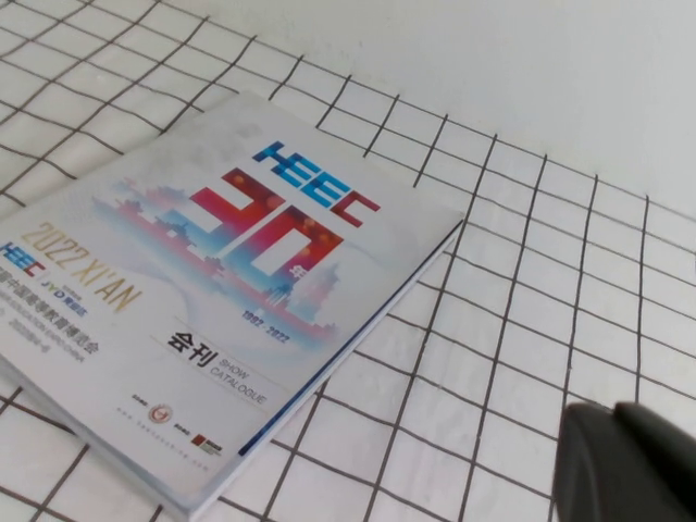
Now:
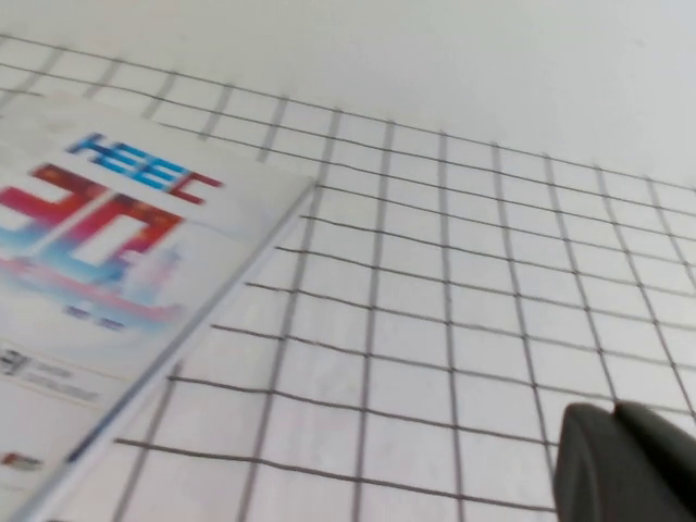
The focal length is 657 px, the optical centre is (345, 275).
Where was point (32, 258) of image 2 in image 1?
[221, 261]
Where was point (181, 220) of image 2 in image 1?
[340, 240]
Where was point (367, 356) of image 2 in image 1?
[483, 409]
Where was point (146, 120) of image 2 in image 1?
[319, 130]
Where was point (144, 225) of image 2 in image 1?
[310, 242]
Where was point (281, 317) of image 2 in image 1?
[413, 354]
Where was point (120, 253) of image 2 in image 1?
[289, 267]
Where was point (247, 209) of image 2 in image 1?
[398, 239]
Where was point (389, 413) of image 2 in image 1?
[495, 471]
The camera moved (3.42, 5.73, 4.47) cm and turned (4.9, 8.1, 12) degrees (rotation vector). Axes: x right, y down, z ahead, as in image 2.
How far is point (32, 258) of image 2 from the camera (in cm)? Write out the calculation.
Match in image 1: (221, 261)
Lens distortion: small
With the camera's turn undone = (221, 261) rotated by (-4.9, -8.1, -12) degrees = (127, 355)
Shift in y = 355 - 258 = 97 px
Pixels from centre = 355 - 275 = 80 px
Depth = (focal length * move down - pixels from centre * move ahead) / shift = (657 * 5.73 - 80 * 4.47) / 97 = (3764.61 - 357.6) / 97 = 3407.01 / 97 = 35.1 cm
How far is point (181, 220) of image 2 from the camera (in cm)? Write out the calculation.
Match in image 1: (340, 240)
Lens distortion: small
With the camera's turn undone = (340, 240) rotated by (-4.9, -8.1, -12) degrees = (246, 307)
Shift in y = 307 - 220 = 87 px
Pixels from centre = 307 - 275 = 32 px
Depth = (focal length * move down - pixels from centre * move ahead) / shift = (657 * 5.73 - 32 * 4.47) / 87 = (3764.61 - 143.04) / 87 = 3621.57 / 87 = 41.6 cm
